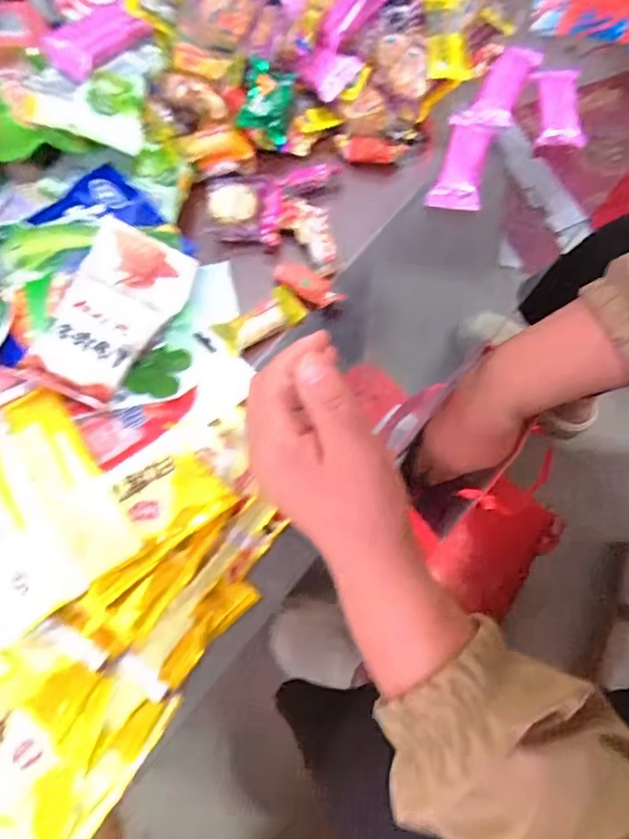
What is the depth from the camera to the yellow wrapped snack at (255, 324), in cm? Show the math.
Edges: (226, 347), (299, 298)
Actual size across the view ≈ 7.0 cm
Apparent size = √((299 − 226)² + (347 − 298)²) = 88 px
Focal length ≈ 550 px
Depth = focal length × actual size ÷ apparent size = 550 × 7.0 ÷ 88 = 43.8 cm
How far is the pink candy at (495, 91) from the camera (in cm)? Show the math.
Edges: (450, 123), (541, 54)
Actual size across the view ≈ 10.6 cm
Apparent size = √((541 − 450)² + (123 − 54)²) = 114 px
Depth = focal length × actual size ÷ apparent size = 550 × 10.6 ÷ 114 = 51.1 cm
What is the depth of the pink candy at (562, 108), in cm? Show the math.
Edges: (558, 69), (560, 146)
Actual size across the view ≈ 7.1 cm
Apparent size = √((560 − 558)² + (146 − 69)²) = 77 px
Depth = focal length × actual size ÷ apparent size = 550 × 7.1 ÷ 77 = 50.7 cm
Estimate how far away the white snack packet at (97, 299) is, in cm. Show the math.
Edges: (157, 240), (65, 395)
Actual size across the view ≈ 12.9 cm
Apparent size = √((157 − 65)² + (395 − 240)²) = 180 px
Depth = focal length × actual size ÷ apparent size = 550 × 12.9 ÷ 180 = 39.4 cm
